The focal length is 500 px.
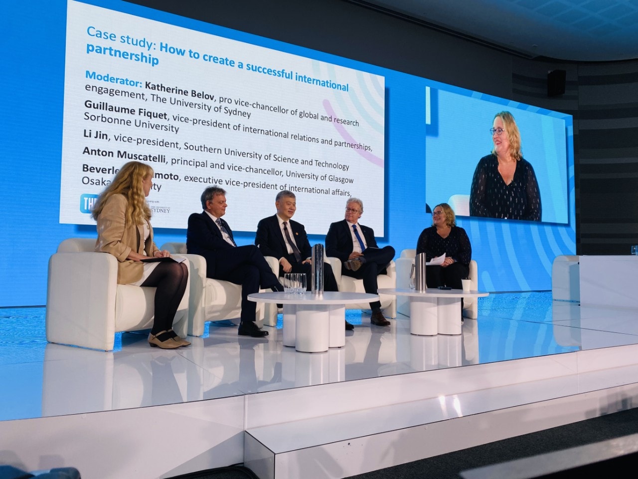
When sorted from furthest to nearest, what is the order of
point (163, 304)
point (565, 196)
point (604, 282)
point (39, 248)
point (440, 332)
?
point (565, 196) → point (604, 282) → point (39, 248) → point (440, 332) → point (163, 304)

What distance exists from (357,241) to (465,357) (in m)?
1.75

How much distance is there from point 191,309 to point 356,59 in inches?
168

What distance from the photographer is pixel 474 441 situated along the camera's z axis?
1896 millimetres

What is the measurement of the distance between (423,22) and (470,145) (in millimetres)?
1769

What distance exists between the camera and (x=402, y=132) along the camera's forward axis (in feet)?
20.9

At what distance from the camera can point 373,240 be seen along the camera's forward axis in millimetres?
4164

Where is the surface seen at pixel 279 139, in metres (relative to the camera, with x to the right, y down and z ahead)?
(-0.41, -1.06, 5.30)

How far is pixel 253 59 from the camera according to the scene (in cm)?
520

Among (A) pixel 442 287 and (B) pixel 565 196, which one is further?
(B) pixel 565 196

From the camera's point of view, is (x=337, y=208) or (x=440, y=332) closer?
(x=440, y=332)

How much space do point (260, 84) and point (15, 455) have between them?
173 inches

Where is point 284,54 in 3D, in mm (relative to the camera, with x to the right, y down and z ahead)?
(-373, -1989, 5402)

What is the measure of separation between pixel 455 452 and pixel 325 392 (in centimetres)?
52

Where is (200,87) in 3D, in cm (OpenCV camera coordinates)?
(-115, -147, 486)

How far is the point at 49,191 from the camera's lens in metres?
4.39

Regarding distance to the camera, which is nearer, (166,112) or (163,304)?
(163,304)

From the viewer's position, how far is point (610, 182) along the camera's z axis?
26.9ft

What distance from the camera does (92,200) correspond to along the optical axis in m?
4.40

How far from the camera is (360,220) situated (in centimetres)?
584

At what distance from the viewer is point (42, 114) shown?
432 centimetres

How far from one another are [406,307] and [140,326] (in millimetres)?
2298

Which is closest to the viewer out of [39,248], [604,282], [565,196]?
[39,248]
